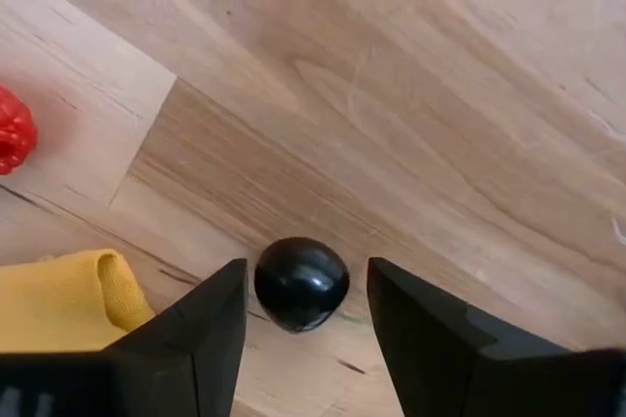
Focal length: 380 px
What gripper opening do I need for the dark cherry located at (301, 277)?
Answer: Looks like 2.7 centimeters.
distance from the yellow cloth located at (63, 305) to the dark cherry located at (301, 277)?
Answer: Approximately 6.7 centimeters.
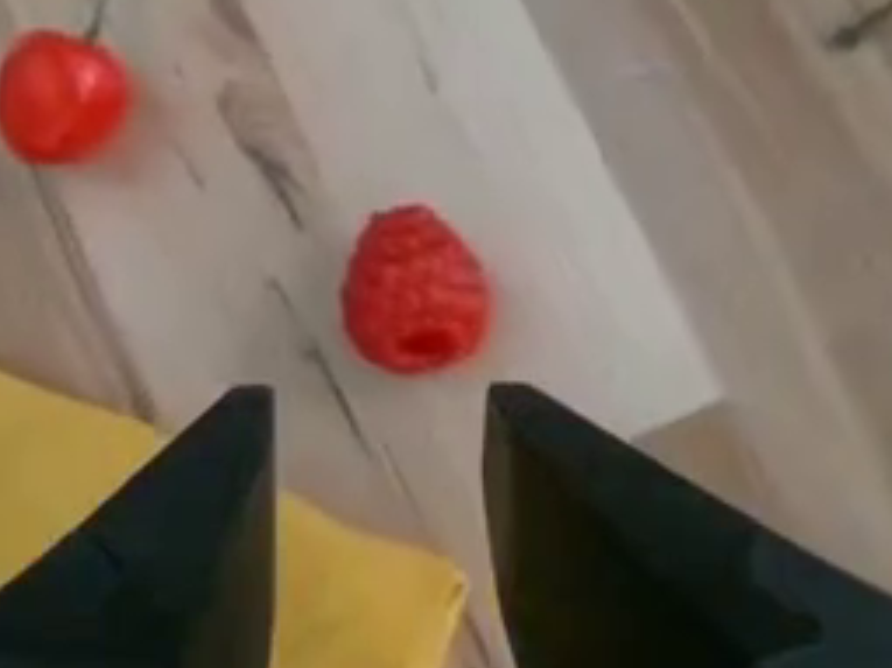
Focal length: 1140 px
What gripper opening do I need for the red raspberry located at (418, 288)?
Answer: Looks like 2.2 centimeters.
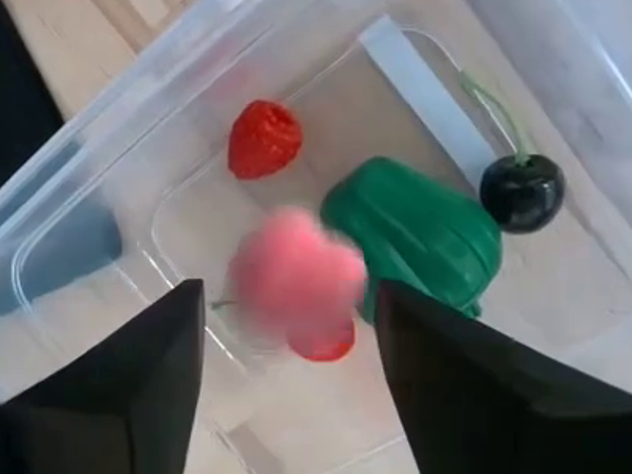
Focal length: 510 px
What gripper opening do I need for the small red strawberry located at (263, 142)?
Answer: Looks like 2.4 centimeters.
